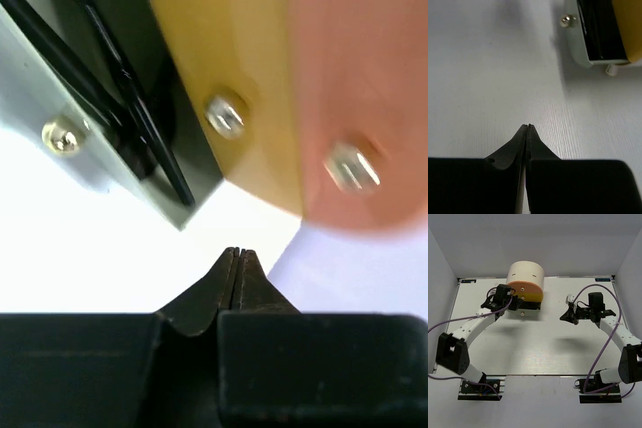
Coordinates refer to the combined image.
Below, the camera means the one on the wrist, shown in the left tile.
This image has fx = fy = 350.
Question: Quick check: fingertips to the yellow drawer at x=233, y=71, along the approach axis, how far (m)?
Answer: Looks like 0.079 m.

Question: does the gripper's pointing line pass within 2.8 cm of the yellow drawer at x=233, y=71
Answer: no

